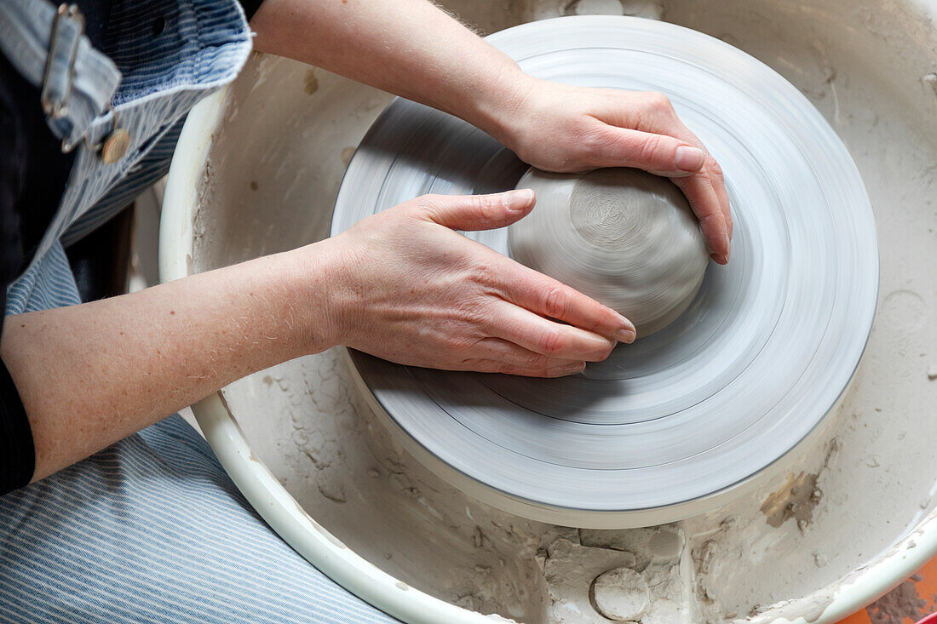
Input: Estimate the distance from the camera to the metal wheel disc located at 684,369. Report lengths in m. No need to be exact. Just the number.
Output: 0.59
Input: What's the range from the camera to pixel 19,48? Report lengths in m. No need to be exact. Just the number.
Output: 0.45
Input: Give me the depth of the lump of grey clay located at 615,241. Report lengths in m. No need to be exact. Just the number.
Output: 0.56
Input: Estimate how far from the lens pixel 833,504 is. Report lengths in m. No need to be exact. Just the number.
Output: 0.67
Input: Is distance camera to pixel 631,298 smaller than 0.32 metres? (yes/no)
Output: no
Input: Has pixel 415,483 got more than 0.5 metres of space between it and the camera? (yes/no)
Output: yes
